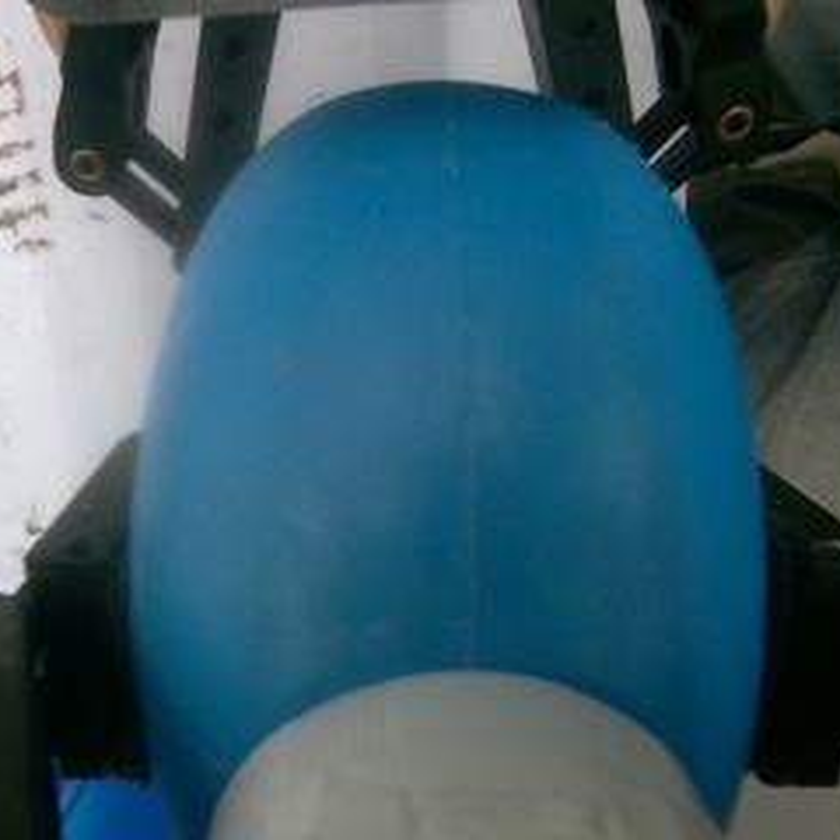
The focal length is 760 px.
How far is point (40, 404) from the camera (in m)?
0.297
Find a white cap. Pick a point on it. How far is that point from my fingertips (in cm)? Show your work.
Where the fingertips would meet: at (408, 471), depth ≈ 11.4 cm
White cap: at (463, 754), depth ≈ 5.4 cm
Forward = object depth - fingertip depth = 5.4 - 11.4 = -6.0 cm
Right of the fingertips ≈ -0.1 cm
Down from the fingertips ≈ 1.6 cm
Distance = √(forward² + right² + down²) = √((-6.0)² + (-0.1)² + 1.6²) = 6.2 cm
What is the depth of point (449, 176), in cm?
7.4
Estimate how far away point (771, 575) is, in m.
0.079
